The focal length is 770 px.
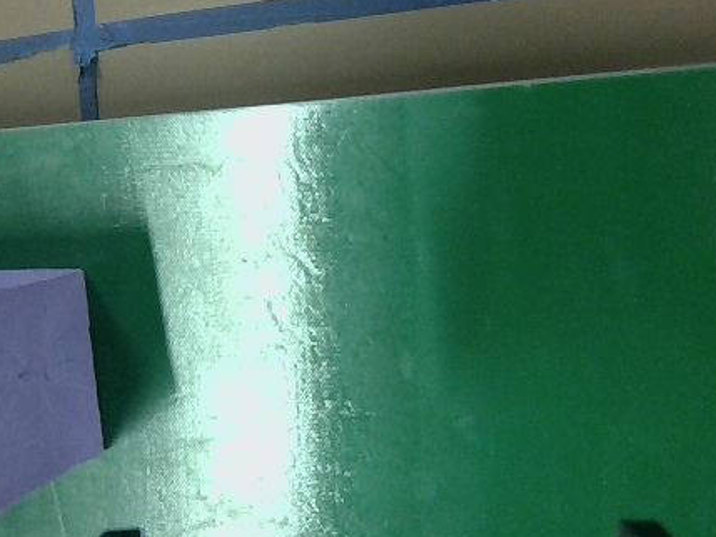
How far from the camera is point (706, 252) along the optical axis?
0.18 metres

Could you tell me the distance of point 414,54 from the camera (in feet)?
0.86

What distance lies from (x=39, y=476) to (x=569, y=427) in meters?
0.14

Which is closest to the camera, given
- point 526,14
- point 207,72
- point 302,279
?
point 302,279

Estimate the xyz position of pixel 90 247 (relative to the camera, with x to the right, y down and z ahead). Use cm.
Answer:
(-8.0, -0.6, 22.7)

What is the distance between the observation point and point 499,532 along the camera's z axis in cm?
20.4

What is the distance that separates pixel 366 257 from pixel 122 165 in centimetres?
7.7

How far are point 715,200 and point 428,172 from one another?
66 millimetres

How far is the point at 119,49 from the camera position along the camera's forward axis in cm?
29.1

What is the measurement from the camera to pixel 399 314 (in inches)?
8.03

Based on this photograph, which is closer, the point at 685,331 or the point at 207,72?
the point at 685,331

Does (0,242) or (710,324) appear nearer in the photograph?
(710,324)

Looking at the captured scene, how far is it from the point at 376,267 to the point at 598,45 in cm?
10.7

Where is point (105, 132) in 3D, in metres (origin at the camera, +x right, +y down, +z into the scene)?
(-0.073, -0.039, 0.219)

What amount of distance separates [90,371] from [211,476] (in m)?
0.05

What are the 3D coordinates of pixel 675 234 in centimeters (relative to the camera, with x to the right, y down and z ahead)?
(7.4, -0.8, 18.3)

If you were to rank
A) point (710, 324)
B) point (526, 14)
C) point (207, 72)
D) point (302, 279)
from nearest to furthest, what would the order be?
point (710, 324) → point (302, 279) → point (526, 14) → point (207, 72)

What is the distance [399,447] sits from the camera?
0.21 metres

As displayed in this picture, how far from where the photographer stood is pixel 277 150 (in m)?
0.21

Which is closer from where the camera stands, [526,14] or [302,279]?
[302,279]

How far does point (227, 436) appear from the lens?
0.22 meters

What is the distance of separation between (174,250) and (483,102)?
0.312 ft

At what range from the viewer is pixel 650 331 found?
0.617ft
